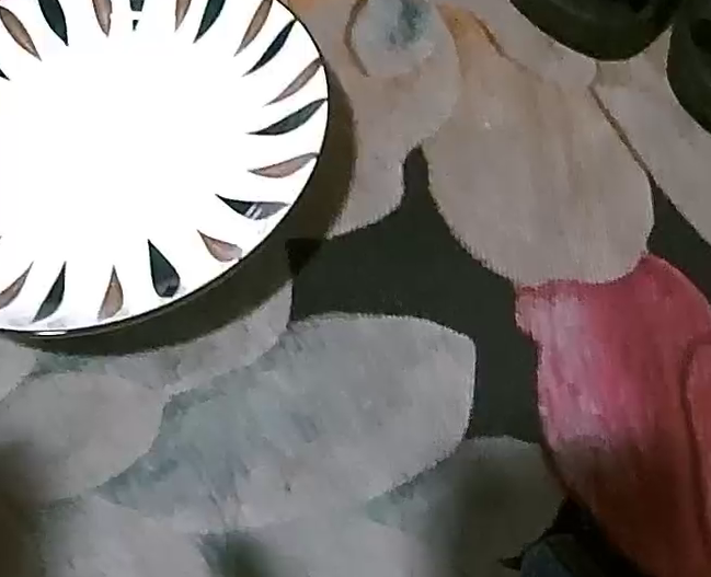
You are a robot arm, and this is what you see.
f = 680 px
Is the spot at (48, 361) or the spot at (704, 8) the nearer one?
the spot at (48, 361)
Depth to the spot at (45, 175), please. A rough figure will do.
27 centimeters
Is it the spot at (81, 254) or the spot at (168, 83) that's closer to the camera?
the spot at (81, 254)
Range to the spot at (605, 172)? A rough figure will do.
30 centimeters
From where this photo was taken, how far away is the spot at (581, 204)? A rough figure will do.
29 centimeters
